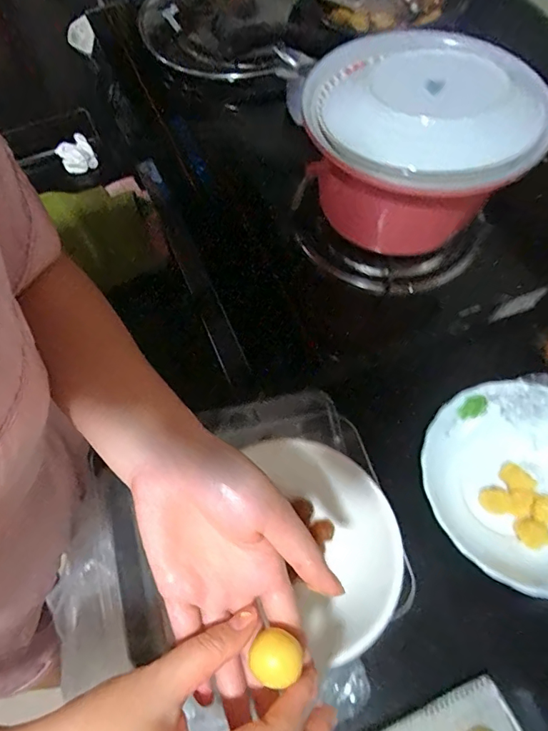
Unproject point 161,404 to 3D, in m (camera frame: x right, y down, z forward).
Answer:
(-0.070, 0.025, 0.285)

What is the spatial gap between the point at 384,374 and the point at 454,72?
32.0cm

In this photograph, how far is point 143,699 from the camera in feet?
0.665

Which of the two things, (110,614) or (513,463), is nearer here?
(110,614)

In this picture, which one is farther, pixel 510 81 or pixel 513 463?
pixel 513 463

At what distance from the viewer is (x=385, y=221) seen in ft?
1.414

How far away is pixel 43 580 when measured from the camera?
374 millimetres

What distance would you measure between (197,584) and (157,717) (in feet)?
0.214

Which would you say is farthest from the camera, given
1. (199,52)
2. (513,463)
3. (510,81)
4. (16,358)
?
(199,52)

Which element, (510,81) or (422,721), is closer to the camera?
(422,721)

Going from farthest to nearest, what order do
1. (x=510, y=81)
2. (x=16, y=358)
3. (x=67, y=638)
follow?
(x=510, y=81) > (x=67, y=638) > (x=16, y=358)

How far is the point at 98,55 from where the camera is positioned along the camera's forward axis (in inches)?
28.24

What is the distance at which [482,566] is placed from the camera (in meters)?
0.400

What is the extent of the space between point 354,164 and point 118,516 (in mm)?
368

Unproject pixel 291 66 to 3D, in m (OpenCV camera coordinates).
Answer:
(0.015, -0.313, 0.530)

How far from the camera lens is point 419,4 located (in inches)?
22.29

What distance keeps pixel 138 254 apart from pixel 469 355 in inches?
17.43

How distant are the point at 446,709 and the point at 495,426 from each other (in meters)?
0.263

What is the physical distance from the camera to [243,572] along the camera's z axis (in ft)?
0.837

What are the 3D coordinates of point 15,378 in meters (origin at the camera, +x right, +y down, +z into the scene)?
(-0.135, 0.007, 0.234)

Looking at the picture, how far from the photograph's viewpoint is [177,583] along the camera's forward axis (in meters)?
0.248

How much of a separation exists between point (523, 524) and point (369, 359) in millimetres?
254

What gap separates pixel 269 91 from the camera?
676 mm
